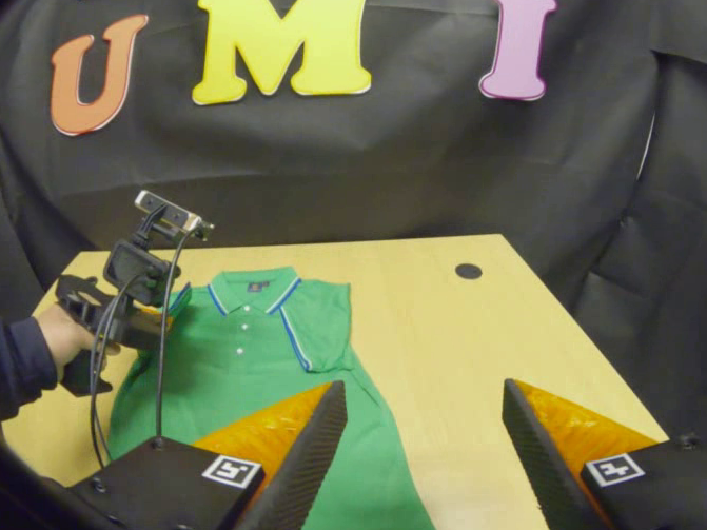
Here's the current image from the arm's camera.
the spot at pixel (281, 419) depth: 11.6 cm.
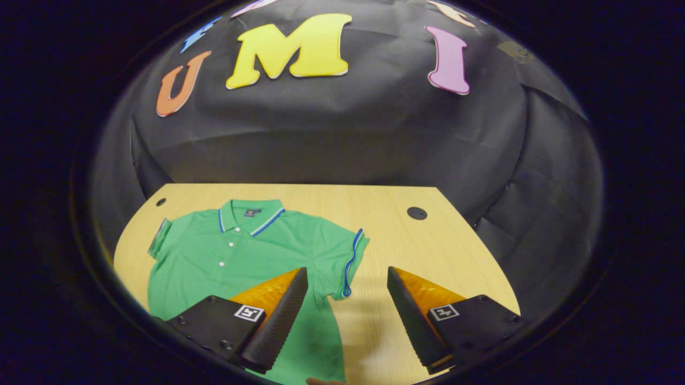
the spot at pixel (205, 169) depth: 42.1 cm.
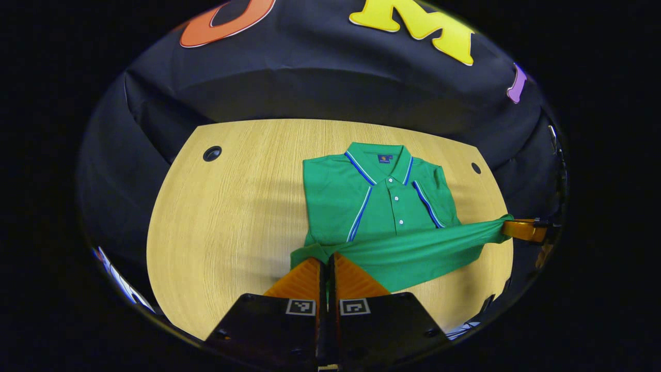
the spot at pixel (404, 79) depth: 25.6 cm.
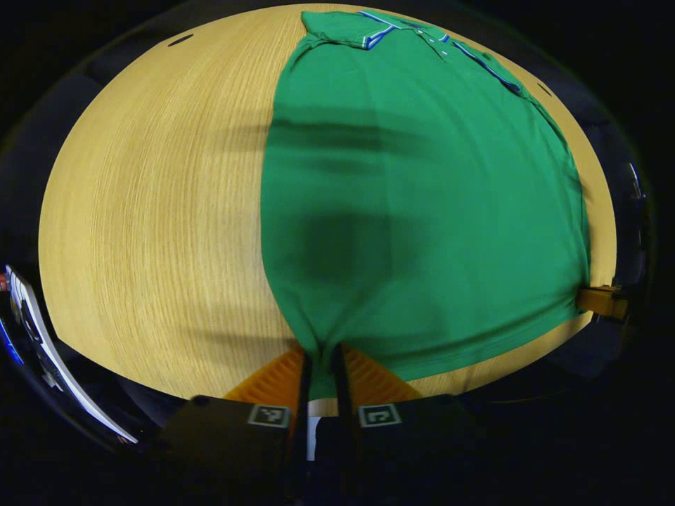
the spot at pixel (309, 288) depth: 14.9 cm.
